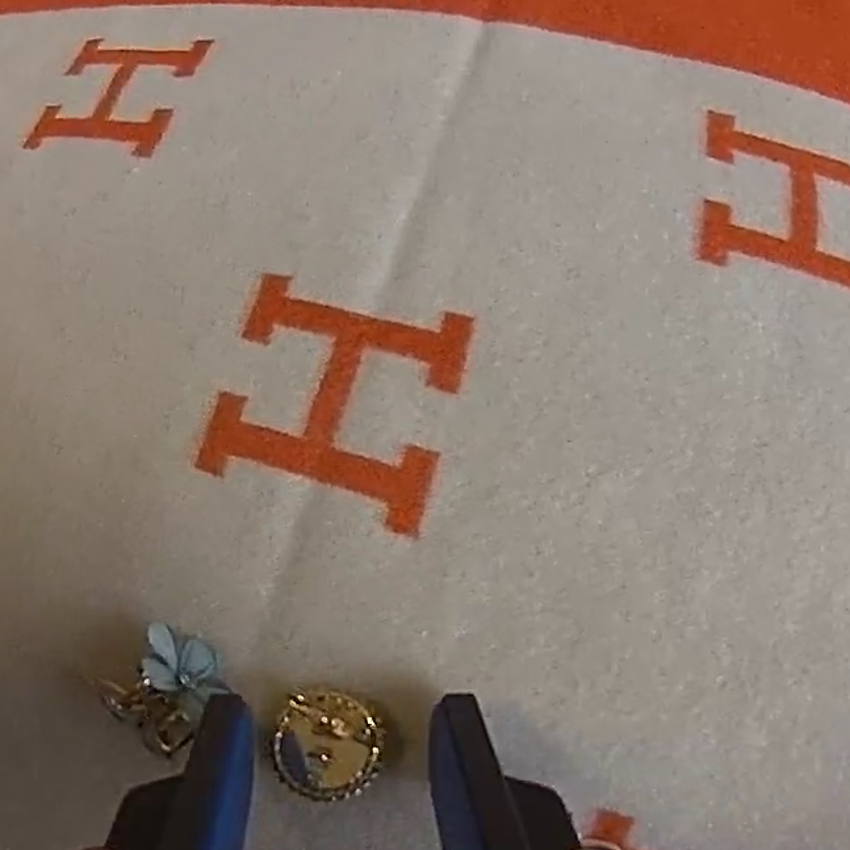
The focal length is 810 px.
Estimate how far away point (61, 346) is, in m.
0.17
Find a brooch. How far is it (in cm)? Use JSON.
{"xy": [331, 744], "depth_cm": 13.0}
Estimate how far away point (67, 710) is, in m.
0.14
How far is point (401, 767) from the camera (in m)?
0.13
